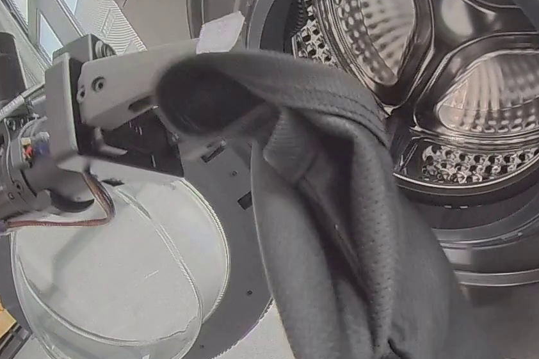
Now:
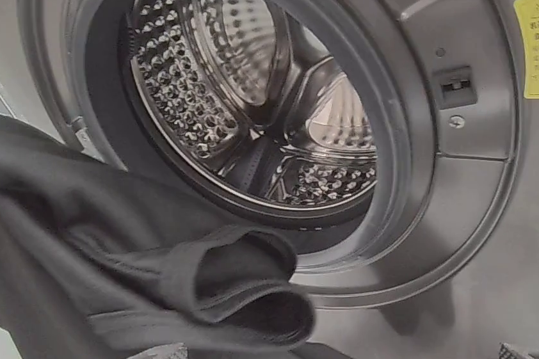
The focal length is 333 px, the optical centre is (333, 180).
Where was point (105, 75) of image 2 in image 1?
[271, 47]
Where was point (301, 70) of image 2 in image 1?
[437, 54]
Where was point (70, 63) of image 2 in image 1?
[241, 33]
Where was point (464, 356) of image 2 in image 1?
out of view
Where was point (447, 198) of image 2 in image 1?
out of view
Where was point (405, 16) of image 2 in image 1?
out of view
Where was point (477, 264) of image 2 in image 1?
out of view
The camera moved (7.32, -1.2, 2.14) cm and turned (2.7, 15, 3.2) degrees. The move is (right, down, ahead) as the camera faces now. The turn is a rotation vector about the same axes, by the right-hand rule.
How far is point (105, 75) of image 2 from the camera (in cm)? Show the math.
In image 1: (271, 47)
Lens distortion: too large to triangulate
Depth by eye ~ 28.2 cm
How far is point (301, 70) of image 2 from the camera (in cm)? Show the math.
In image 1: (437, 54)
Lens distortion: too large to triangulate
Depth by eye ~ 52.1 cm
